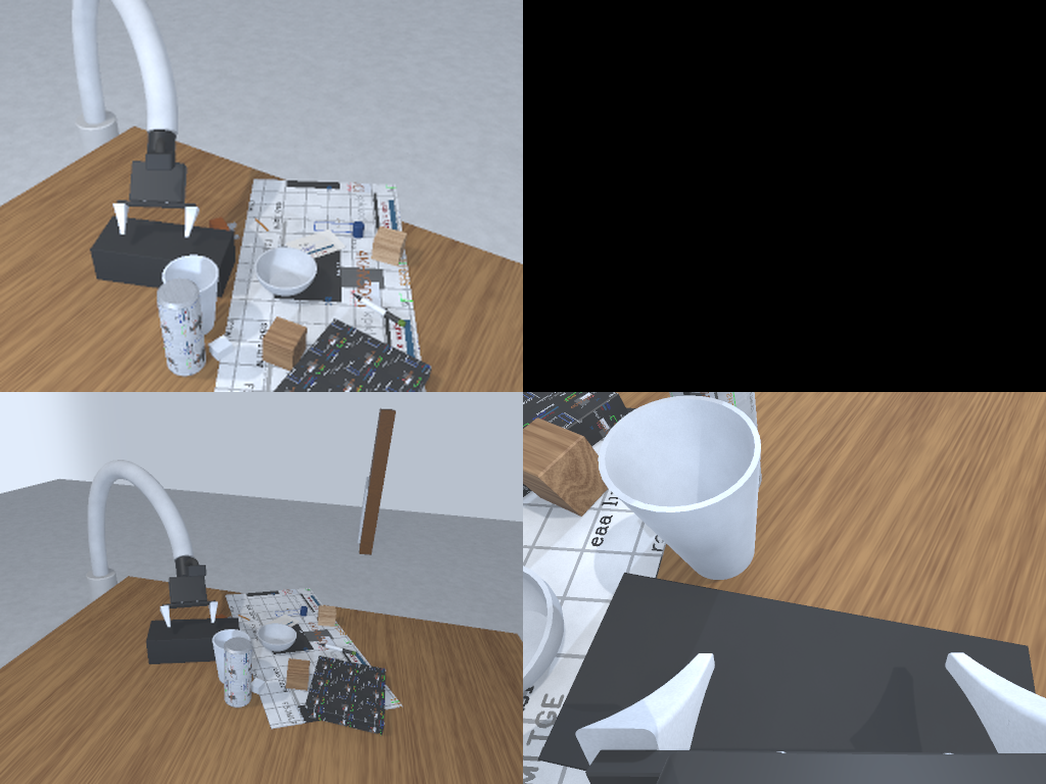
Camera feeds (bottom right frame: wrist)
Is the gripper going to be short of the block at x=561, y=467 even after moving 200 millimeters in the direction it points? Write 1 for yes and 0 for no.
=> 0
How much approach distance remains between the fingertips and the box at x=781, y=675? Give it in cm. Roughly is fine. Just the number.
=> 1
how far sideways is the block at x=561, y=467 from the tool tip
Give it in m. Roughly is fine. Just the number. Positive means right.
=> -0.18
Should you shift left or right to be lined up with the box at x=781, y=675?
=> left
